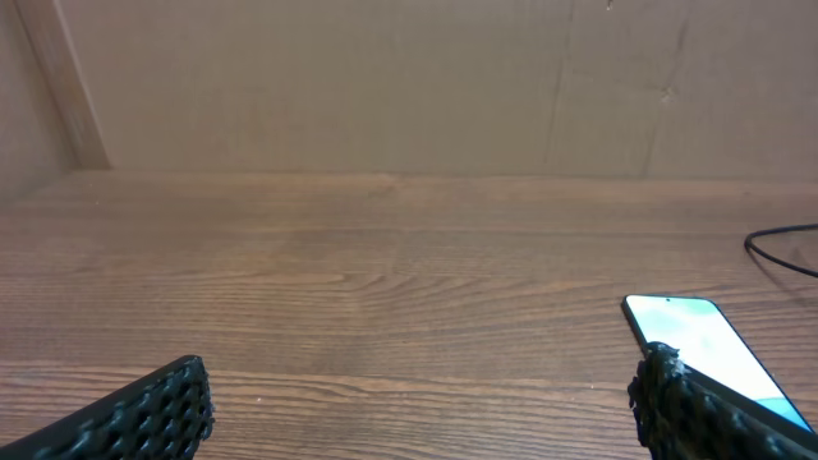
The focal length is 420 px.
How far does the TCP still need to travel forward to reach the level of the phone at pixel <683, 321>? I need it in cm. 19.4 centimetres
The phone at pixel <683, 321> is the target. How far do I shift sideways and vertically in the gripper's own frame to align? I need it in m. 0.219 metres to the right / 0.138 metres down
